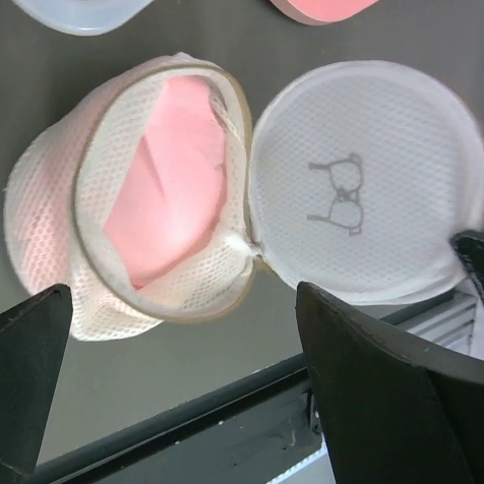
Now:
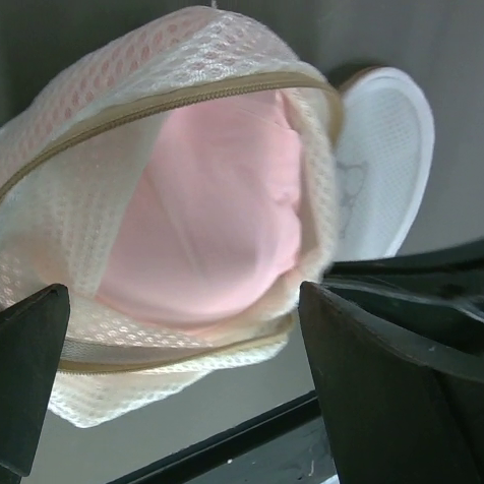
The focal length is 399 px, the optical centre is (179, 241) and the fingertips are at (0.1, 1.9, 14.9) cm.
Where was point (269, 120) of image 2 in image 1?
[207, 119]
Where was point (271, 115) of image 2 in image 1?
[208, 116]
